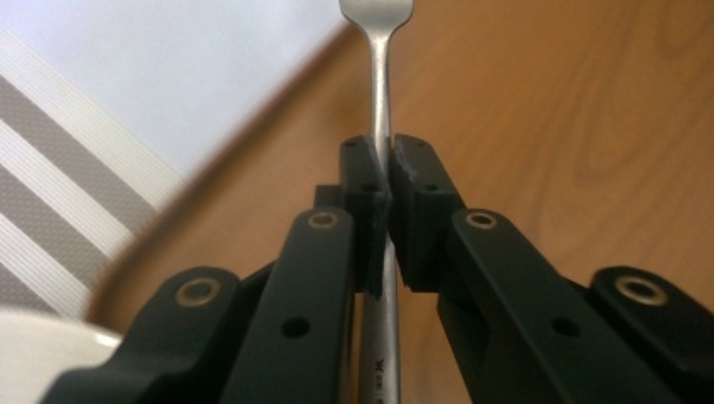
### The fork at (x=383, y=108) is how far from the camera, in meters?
0.11 m from the camera.

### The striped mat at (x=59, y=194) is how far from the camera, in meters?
0.13 m from the camera.

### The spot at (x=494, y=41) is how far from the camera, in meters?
0.17 m from the camera.

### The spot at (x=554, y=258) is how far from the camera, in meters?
0.15 m from the camera.

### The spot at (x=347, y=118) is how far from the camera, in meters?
0.15 m from the camera.

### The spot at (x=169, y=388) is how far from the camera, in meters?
0.05 m from the camera.

